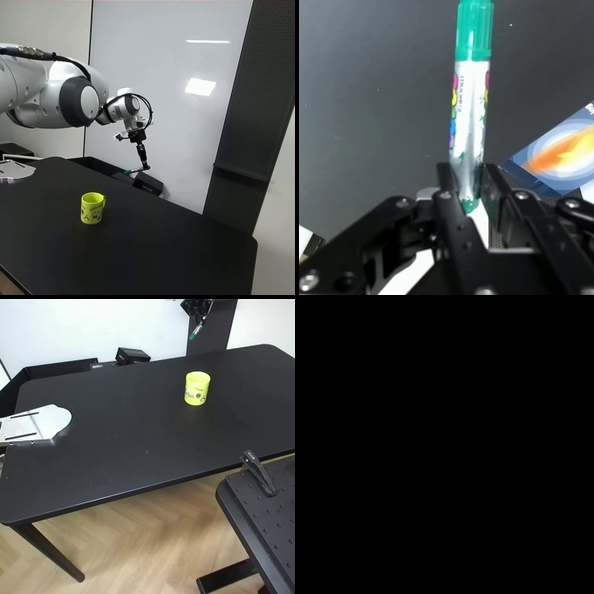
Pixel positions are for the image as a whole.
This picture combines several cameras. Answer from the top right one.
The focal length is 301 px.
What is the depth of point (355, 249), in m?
0.09
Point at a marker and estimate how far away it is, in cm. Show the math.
Location: (471, 103)
Edge pixels: (452, 105), (487, 107)
Span in pixels = √((487 − 452)² + (107 − 105)²) = 35 px
Actual span ≈ 1.8 cm
Distance = focal length × actual span ÷ span in pixels = 301 × 1.8 ÷ 35 = 15.5 cm
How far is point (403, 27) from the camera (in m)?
0.32
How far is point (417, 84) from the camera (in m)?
0.36
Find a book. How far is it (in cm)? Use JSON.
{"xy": [580, 143], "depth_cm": 63.2}
